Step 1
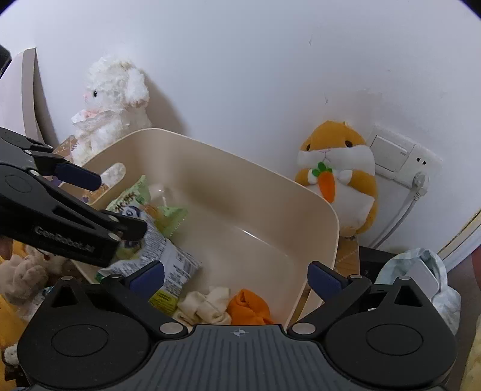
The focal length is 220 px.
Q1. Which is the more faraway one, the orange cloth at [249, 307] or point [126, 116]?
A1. Comparing how far the orange cloth at [249, 307] and point [126, 116] are from the camera, the farther is point [126, 116].

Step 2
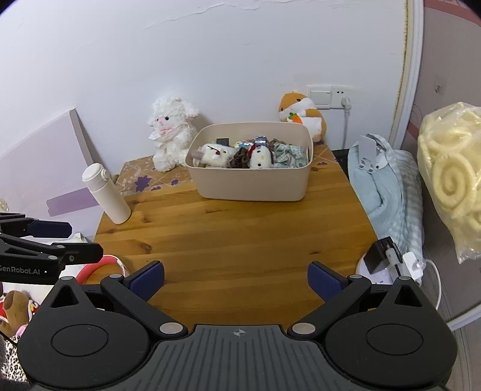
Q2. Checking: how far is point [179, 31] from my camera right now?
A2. Point [179, 31] has a depth from the camera of 46.4 centimeters.

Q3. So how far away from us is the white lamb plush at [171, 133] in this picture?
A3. In this image, the depth of the white lamb plush at [171, 133] is roughly 62.8 centimeters.

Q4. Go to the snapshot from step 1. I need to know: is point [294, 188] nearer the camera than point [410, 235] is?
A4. Yes

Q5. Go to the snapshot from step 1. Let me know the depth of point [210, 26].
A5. The range from the camera to point [210, 26] is 23.4 centimeters.

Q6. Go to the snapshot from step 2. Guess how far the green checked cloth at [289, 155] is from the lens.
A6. The camera sees the green checked cloth at [289, 155] at a depth of 51.0 centimeters.

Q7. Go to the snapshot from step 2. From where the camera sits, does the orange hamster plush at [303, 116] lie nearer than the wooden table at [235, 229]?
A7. No

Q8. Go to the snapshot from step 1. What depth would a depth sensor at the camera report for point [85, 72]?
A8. Relative to the camera, point [85, 72] sits at a depth of 28.8 centimeters.

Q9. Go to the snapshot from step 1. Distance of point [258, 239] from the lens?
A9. The depth at point [258, 239] is 31.4 centimeters.

